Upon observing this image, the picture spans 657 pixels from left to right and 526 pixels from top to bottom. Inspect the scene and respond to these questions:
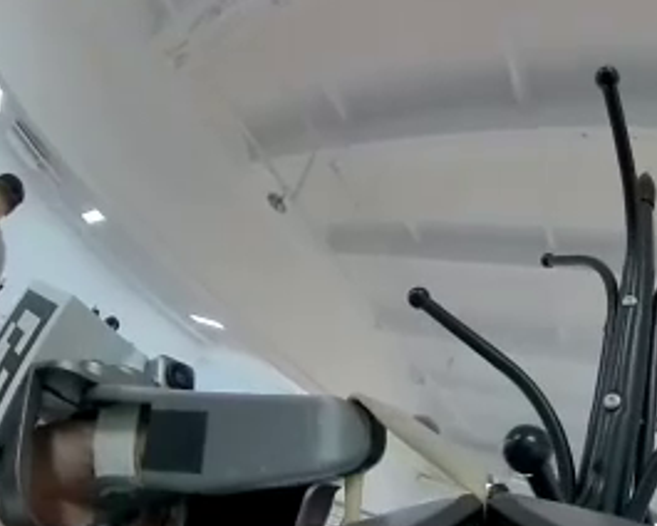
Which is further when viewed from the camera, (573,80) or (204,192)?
(204,192)

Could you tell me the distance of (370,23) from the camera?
2.307 metres

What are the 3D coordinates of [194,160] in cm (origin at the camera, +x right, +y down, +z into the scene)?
(-127.9, -95.5, 377.0)

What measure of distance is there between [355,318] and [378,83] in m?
3.104

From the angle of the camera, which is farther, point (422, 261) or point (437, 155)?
point (422, 261)

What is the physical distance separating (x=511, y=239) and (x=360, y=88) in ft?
5.632

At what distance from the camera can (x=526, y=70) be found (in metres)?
1.944

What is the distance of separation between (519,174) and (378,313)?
2952mm

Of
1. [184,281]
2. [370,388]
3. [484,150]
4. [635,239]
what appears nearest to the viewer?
[635,239]

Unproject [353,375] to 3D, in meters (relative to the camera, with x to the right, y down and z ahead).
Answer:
(0.287, 1.552, 5.208)

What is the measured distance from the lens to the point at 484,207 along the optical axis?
289.6 centimetres

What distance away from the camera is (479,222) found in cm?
304.5

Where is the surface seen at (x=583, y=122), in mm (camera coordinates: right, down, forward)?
(1477, -944, 1917)

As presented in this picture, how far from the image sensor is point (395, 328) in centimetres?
499.6

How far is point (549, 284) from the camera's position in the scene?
301.6cm

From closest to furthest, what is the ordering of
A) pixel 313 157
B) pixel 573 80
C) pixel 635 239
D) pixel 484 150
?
pixel 635 239 < pixel 573 80 < pixel 484 150 < pixel 313 157

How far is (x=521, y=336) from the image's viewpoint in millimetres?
3715

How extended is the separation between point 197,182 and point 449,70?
2545mm

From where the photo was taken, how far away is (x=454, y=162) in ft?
9.022

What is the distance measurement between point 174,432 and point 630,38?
2.379 meters

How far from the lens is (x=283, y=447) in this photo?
119 millimetres

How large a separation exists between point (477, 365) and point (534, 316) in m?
1.328
